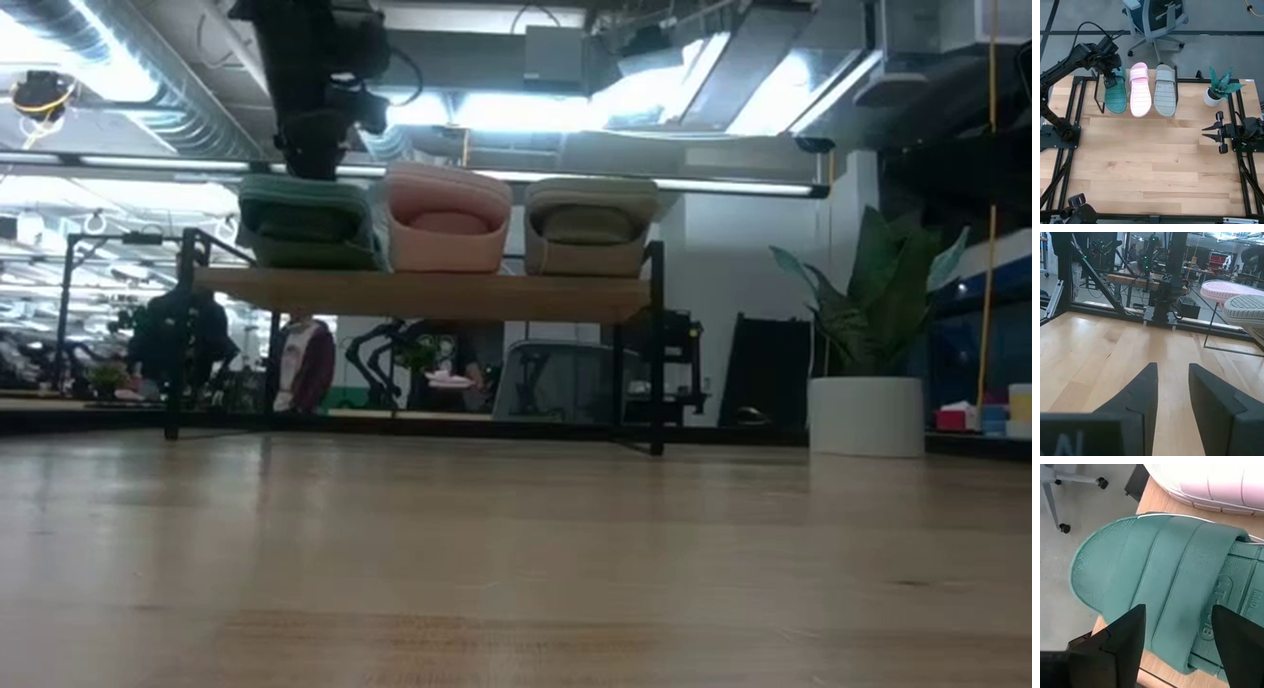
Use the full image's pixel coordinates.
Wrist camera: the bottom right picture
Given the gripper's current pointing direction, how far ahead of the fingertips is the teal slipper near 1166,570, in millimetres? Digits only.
33

